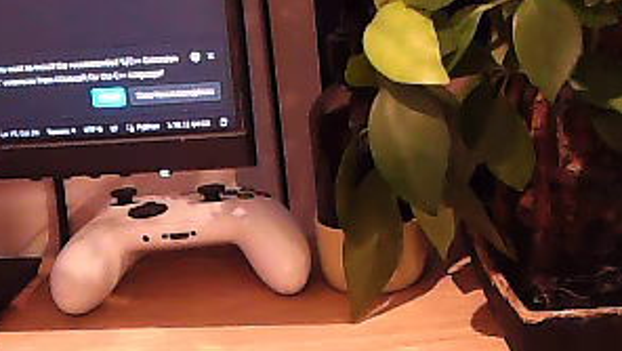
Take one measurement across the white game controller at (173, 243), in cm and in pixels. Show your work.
Real size ≈ 14.5 cm
Opposite edges: (60, 255), (298, 231)
Size in the image = √((298 − 60)² + (255 − 231)²) = 239 px
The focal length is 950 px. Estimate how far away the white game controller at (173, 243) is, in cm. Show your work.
Distance = focal length × real size / size in the image = 950 × 14.5 / 239 = 57.6 cm
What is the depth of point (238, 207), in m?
0.589
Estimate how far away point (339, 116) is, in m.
0.538
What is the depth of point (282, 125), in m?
0.563
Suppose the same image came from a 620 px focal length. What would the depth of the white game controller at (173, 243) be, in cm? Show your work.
Distance = focal length × real size / size in the image = 620 × 14.5 / 239 = 37.6 cm
